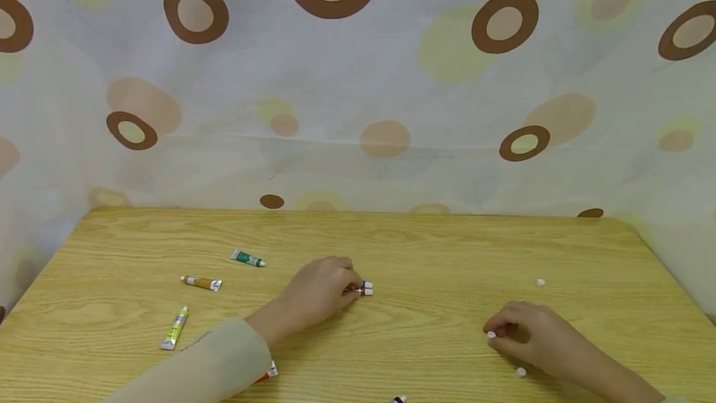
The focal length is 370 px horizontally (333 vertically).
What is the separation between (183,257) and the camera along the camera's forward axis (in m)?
0.58

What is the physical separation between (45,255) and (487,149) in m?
0.73

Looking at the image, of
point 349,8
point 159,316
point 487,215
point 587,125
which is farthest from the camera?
point 487,215

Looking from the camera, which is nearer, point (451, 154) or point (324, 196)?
point (451, 154)

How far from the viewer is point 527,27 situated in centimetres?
44.0

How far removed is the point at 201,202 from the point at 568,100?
612 mm

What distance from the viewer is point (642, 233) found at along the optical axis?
2.193ft

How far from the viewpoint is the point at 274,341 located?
16.76 inches

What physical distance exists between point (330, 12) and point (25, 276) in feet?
2.00

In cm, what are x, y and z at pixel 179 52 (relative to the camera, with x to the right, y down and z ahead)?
(-21.8, -20.1, 43.3)

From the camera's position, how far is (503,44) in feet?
1.48

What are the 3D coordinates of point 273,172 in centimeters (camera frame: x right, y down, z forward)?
(-14.2, -5.3, 60.9)

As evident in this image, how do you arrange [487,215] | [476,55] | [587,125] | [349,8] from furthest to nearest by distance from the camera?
[487,215] > [587,125] > [476,55] > [349,8]

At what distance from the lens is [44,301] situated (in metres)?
0.51

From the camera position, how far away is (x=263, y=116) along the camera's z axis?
1.683 feet

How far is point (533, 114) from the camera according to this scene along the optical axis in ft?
1.76

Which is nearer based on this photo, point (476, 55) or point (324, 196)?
point (476, 55)

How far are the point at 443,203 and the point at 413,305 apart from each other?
0.728 feet

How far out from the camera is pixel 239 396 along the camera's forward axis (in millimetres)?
441

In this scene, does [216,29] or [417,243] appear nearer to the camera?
[216,29]

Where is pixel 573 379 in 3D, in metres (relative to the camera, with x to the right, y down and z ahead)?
(0.229, 0.210, 0.417)

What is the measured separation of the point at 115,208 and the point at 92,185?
0.224 feet

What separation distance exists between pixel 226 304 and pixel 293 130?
0.30 m
